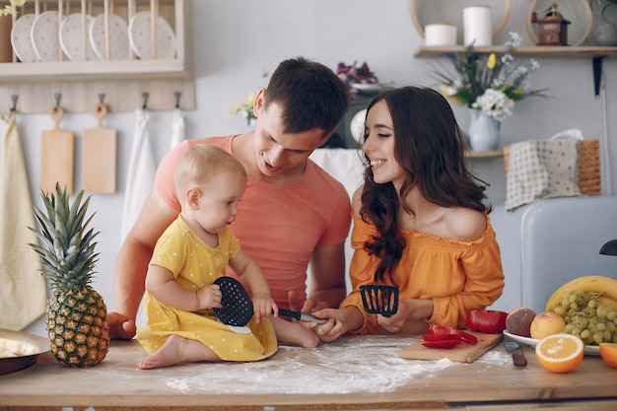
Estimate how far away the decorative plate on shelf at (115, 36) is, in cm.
346.5
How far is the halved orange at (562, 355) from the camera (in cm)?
130.1
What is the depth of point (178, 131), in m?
3.629
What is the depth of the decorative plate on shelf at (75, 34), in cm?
346.5
